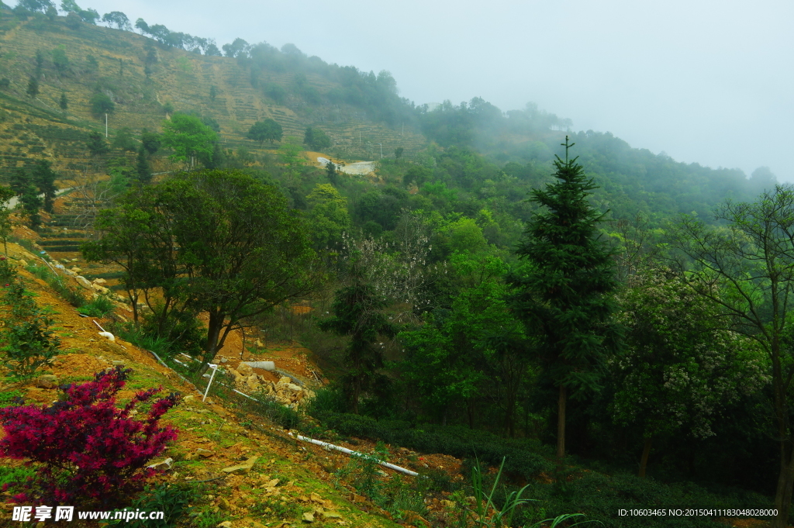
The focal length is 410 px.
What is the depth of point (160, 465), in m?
3.654
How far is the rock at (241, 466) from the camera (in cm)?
396.9
